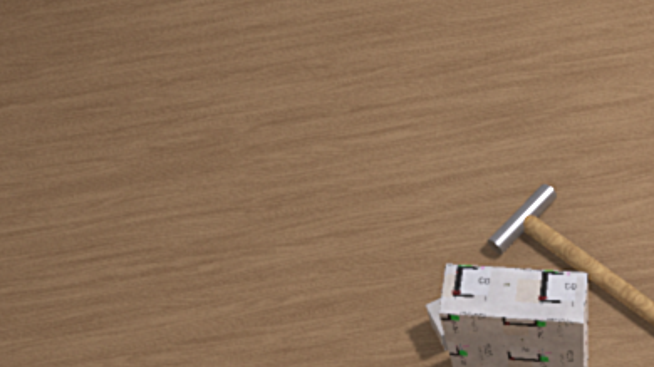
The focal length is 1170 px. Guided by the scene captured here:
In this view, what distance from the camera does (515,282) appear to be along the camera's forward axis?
124.0 centimetres

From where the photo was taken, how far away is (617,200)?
1532 millimetres

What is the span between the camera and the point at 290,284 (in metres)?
1.562

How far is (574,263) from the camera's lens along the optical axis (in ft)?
4.834
